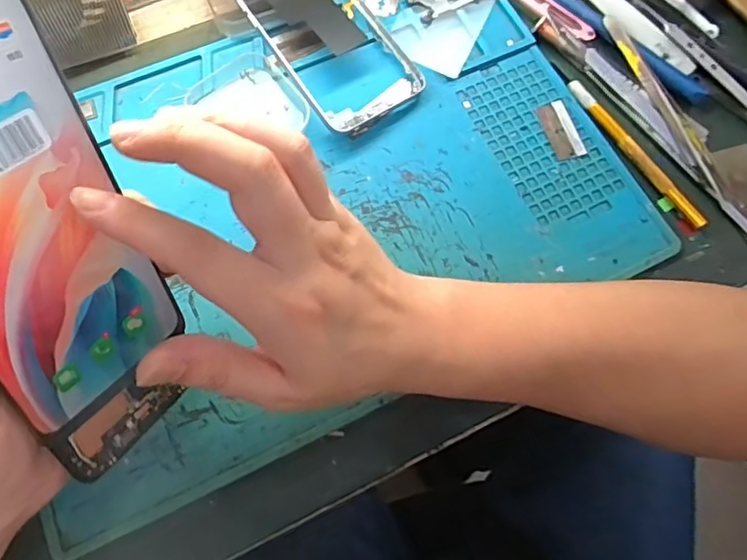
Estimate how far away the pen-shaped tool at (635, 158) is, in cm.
35.4
